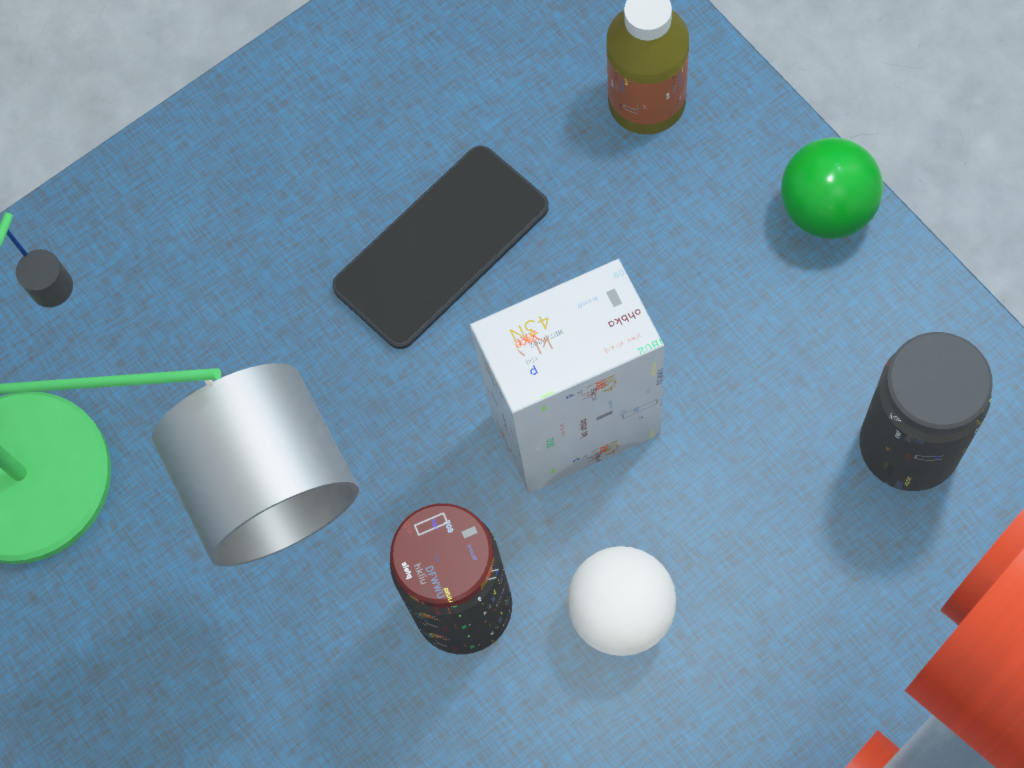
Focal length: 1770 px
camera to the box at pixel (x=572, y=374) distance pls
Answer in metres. 1.002 m
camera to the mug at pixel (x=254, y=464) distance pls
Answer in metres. 0.919 m
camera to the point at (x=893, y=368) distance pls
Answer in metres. 1.029 m
